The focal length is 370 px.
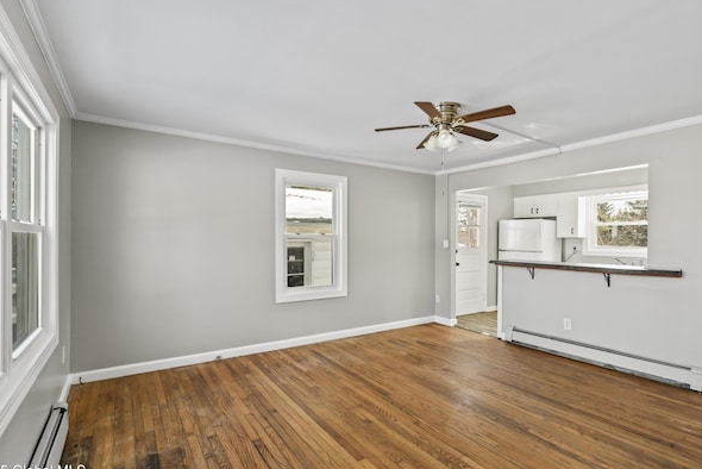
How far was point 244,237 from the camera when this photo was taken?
13.8 feet

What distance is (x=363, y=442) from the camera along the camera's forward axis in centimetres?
246

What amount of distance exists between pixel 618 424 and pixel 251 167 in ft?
13.5

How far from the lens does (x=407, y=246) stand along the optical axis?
572 cm

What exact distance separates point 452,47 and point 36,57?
2.37 meters

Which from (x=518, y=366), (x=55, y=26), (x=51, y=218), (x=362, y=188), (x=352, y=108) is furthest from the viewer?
(x=362, y=188)

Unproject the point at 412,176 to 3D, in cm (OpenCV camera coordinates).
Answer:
(95, -90, 578)

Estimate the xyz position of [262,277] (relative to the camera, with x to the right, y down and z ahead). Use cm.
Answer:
(-105, 52, 435)

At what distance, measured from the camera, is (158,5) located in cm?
182

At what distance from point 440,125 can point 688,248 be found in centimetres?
266

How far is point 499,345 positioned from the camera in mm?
4770

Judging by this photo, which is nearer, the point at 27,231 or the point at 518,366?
the point at 27,231

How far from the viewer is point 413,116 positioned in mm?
3352

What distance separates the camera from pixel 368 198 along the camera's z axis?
209 inches

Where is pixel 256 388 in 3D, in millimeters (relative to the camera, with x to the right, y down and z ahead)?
(-862, 1401, 3319)

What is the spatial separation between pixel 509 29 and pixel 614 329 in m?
3.51

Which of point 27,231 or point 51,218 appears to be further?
point 51,218

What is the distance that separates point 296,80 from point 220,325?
9.06 ft

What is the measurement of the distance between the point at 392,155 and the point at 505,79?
2.37m

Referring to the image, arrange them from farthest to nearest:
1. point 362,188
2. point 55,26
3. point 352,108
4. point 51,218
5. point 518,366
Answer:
point 362,188 > point 518,366 > point 352,108 > point 51,218 > point 55,26

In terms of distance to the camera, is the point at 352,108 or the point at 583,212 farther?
the point at 583,212

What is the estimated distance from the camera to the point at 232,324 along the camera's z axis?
4147 millimetres

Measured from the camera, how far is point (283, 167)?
4531mm
